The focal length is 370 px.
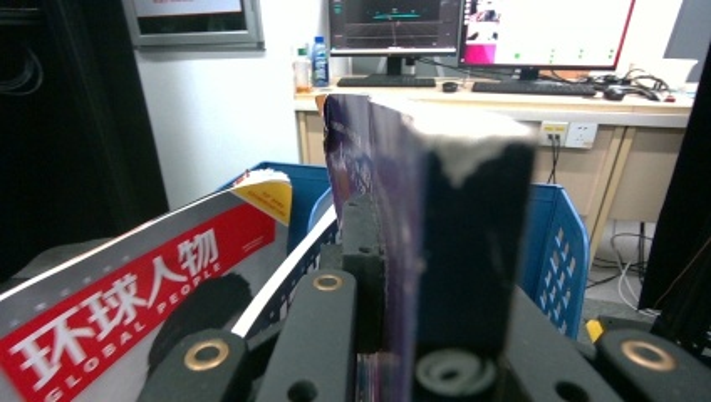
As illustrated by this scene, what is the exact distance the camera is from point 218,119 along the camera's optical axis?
161.7 centimetres

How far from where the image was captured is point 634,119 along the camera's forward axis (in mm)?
1189

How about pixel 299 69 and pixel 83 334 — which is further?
pixel 299 69

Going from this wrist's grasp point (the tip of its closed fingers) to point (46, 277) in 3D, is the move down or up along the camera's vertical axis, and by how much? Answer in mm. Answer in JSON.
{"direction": "down", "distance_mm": 30}

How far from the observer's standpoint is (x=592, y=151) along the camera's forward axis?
4.204ft

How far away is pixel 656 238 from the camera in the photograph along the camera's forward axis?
1069 millimetres

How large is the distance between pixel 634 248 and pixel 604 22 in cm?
96.2

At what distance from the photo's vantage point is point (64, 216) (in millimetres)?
1559

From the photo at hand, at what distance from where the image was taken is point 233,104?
1.566 m

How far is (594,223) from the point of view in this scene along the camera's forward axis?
4.557ft

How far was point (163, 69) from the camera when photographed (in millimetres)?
1591

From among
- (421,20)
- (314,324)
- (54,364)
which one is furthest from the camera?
(421,20)

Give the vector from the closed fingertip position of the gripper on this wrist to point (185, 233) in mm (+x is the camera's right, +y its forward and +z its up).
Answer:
(-121, 128, -15)

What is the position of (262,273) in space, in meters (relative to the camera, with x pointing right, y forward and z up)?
(-0.081, 0.321, -0.065)

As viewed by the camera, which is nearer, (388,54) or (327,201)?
(327,201)

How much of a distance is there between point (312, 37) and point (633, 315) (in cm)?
169.7

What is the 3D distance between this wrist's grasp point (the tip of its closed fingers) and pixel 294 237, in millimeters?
236

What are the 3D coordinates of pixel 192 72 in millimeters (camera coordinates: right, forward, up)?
(-697, 1559, 551)

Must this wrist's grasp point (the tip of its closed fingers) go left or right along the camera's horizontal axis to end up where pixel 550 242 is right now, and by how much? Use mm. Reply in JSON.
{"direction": "right", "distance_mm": 141}

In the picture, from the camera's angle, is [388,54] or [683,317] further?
[388,54]

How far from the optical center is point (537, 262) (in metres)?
0.295

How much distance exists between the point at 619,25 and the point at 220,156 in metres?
1.731

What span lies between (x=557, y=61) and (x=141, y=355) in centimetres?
173.5

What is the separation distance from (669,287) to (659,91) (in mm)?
703

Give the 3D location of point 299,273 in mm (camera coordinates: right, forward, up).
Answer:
(-33, 217, -44)

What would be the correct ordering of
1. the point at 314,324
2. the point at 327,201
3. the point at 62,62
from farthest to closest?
the point at 62,62
the point at 327,201
the point at 314,324

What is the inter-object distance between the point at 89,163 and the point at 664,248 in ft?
6.904
